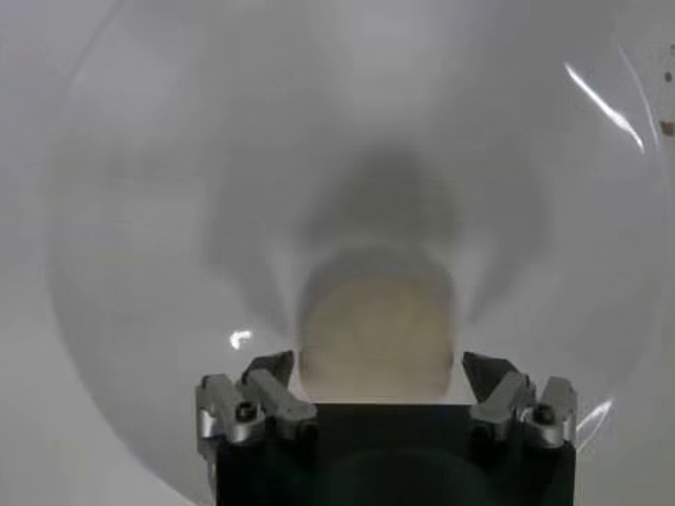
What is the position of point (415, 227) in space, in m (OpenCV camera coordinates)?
(0.043, -0.014, 0.245)

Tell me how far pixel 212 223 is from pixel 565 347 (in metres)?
0.209

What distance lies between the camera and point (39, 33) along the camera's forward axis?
235mm

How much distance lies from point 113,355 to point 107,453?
6.1 cm

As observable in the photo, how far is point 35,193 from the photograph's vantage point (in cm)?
23.9

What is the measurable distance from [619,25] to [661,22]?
0.086 feet

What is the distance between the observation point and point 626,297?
0.250 metres

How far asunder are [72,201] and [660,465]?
1.188 ft

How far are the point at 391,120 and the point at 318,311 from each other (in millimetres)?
110

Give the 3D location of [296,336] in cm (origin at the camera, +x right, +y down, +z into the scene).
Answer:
(-2.3, 4.7, 25.8)

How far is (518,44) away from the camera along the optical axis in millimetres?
237

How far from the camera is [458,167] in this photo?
246 millimetres

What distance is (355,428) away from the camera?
152mm

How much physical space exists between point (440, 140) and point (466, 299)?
8.8 centimetres

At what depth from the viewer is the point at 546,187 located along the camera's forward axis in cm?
24.8

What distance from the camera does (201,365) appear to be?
0.780 feet

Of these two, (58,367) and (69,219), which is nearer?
(69,219)

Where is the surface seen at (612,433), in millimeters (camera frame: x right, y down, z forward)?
(165, 108, 260)

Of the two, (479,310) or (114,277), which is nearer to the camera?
(114,277)

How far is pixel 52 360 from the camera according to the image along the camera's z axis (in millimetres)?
243
